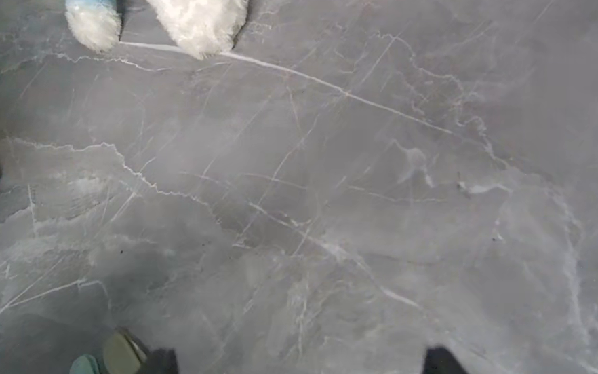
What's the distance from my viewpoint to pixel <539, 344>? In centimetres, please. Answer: 25.0 cm
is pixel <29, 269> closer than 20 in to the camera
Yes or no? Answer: yes
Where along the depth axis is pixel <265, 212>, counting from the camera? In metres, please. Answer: 0.322 m
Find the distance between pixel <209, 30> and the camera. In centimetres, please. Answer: 33.1 cm
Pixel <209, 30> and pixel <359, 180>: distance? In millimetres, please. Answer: 153 mm
